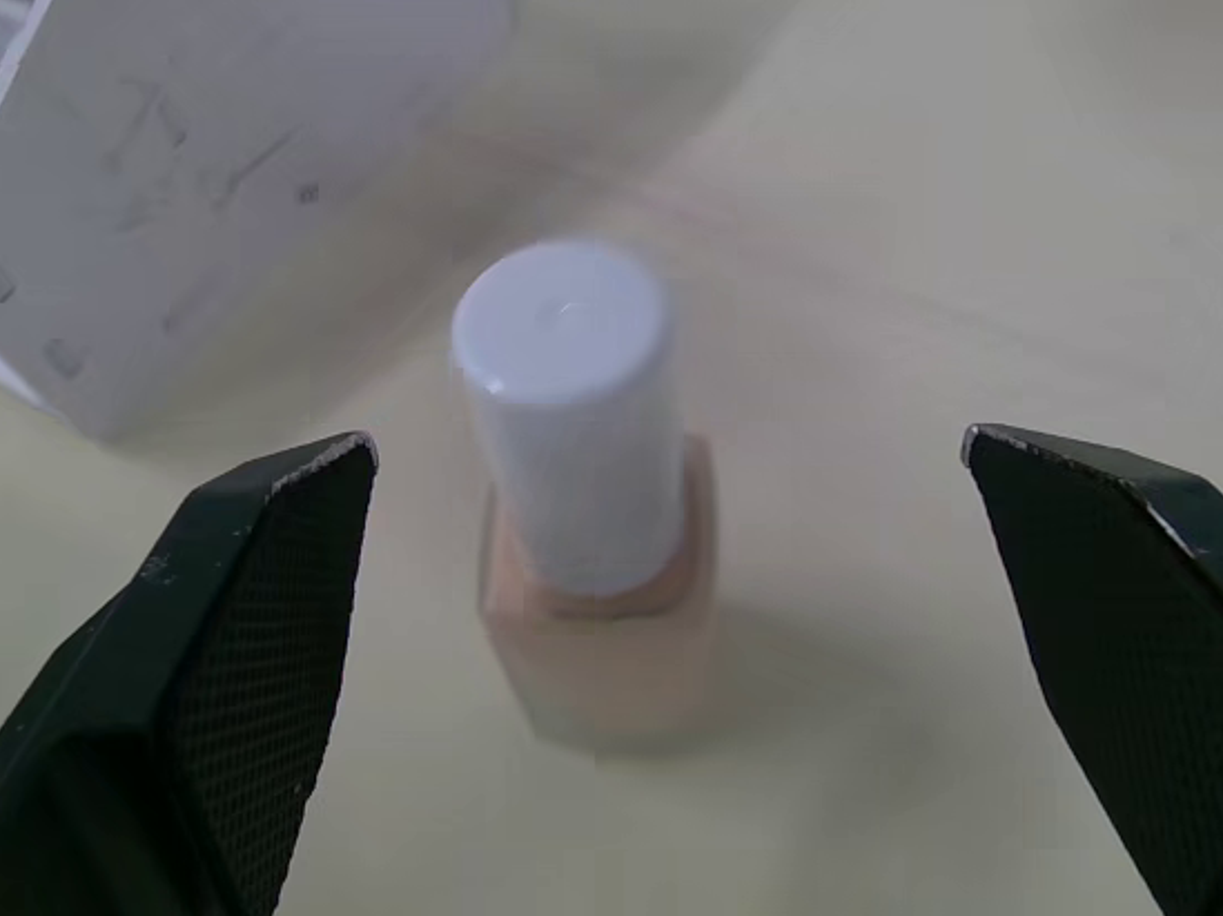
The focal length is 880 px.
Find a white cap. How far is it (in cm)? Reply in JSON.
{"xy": [562, 335], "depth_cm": 9.1}
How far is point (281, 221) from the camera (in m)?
0.243
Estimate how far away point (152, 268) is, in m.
0.211
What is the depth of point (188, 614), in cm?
6.1
